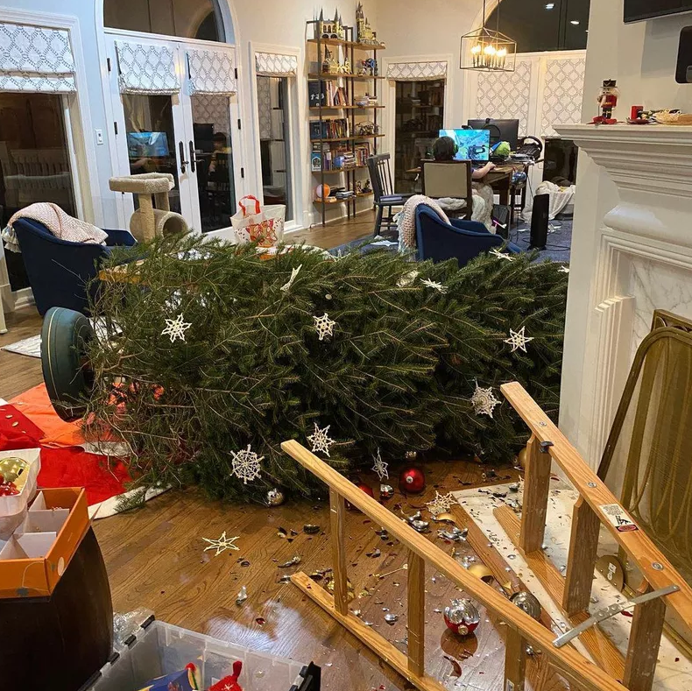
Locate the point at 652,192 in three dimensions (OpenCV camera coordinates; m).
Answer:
(0.90, -0.45, 2.01)

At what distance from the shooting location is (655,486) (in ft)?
6.87

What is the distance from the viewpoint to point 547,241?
768cm

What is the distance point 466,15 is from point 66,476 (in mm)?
9383

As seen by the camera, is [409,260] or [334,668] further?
[409,260]

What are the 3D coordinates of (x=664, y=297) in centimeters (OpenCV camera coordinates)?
(99, -15, 213)

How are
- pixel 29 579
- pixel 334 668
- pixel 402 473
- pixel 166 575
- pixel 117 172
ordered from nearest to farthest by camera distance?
pixel 29 579
pixel 334 668
pixel 166 575
pixel 402 473
pixel 117 172

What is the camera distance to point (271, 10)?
8172mm

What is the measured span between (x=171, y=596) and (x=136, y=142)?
17.7ft

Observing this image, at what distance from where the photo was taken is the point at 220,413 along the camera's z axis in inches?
101

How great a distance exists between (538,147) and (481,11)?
252cm

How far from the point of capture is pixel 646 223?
6.69 feet

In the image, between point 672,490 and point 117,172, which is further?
point 117,172

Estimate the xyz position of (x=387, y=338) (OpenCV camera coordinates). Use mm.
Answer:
(161, -27, 2651)

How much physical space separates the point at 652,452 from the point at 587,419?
391 millimetres

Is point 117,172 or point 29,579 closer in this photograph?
point 29,579

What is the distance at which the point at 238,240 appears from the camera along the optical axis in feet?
13.5

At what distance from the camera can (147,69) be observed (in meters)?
6.46

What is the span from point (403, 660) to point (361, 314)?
1327 mm

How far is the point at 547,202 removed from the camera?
685 centimetres

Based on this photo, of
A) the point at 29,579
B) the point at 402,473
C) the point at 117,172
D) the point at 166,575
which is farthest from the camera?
the point at 117,172

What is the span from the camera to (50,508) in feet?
5.72

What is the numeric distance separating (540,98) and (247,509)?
885 centimetres
